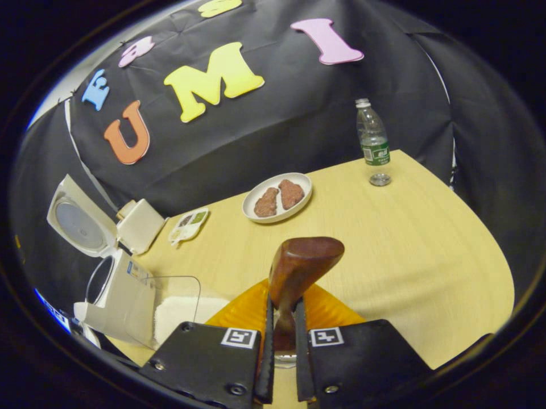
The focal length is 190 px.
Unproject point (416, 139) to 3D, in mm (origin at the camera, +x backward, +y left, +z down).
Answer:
(-518, -582, -311)

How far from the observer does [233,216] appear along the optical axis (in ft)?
1.745

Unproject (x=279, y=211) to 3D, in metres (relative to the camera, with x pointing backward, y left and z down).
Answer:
(-0.450, -0.016, 0.020)

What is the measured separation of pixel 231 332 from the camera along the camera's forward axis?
6.2 centimetres

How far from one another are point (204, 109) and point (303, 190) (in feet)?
1.668

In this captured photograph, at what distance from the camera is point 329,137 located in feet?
1.899

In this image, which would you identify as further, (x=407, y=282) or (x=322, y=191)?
(x=322, y=191)

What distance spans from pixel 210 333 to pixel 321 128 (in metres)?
0.654

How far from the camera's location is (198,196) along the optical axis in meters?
0.760

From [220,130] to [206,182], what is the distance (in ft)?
0.835

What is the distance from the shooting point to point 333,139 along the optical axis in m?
0.581

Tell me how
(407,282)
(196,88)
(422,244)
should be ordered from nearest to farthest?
(407,282), (422,244), (196,88)

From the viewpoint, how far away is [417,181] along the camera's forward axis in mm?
319

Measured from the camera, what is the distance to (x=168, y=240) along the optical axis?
59.0 centimetres

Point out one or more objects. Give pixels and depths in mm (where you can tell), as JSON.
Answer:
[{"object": "wooden table", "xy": [416, 255], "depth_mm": 200}, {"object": "water bottle", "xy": [373, 142]}, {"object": "open cooker", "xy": [115, 289]}, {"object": "small sectioned tray", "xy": [189, 224], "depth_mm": 592}, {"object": "brown wooden spoon", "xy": [303, 261], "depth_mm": 72}]

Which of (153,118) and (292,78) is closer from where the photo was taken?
(292,78)

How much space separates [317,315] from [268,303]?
0.110ft

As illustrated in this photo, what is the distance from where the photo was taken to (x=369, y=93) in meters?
0.455
